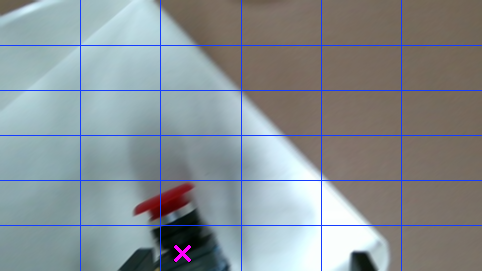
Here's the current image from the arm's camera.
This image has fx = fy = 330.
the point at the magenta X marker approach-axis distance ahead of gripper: 0.043 m
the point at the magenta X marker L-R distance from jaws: Left: 0.048 m
